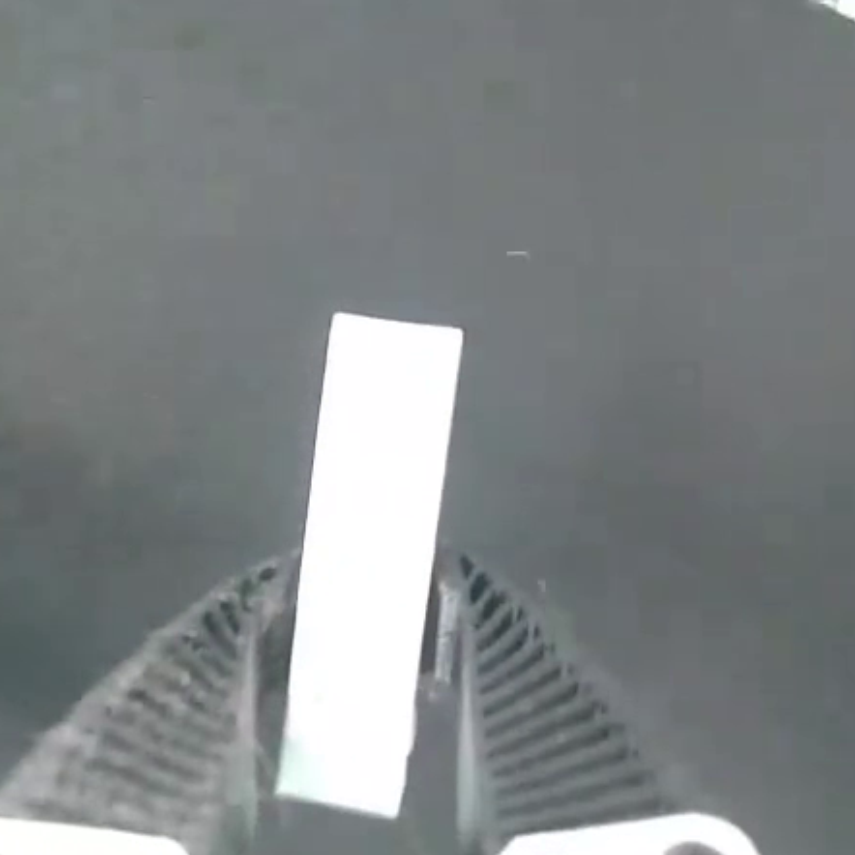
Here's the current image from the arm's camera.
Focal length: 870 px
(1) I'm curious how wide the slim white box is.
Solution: Around 0.7 in, I'd say.
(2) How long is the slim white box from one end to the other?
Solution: About 2.7 in.
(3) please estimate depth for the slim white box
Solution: Somewhere near 4.8 in.
